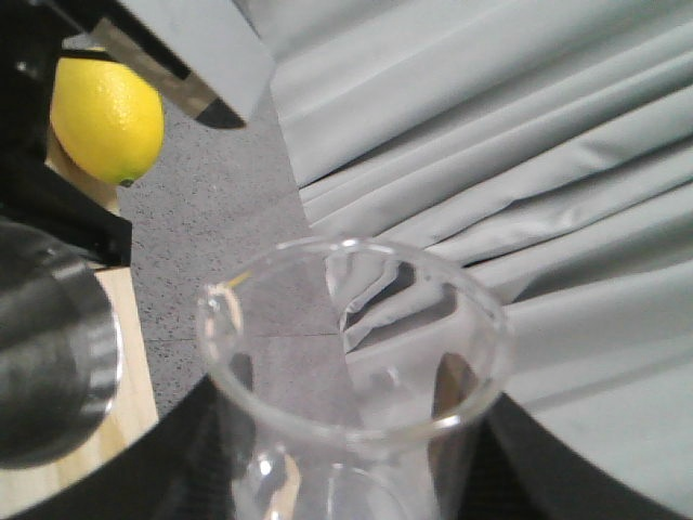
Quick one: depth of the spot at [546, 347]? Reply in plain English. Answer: Looks like 58.5 cm.
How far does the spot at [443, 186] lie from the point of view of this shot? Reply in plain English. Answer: 63.4 cm, roughly.
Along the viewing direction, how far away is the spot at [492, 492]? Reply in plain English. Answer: It's about 8.3 cm away.
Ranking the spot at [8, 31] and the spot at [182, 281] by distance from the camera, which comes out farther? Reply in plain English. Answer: The spot at [182, 281] lies farther out.
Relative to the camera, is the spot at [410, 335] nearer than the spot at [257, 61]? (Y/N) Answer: Y
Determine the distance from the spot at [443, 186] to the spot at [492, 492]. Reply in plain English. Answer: roughly 56.9 cm
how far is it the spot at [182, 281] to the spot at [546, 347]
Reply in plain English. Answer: ~39.2 cm
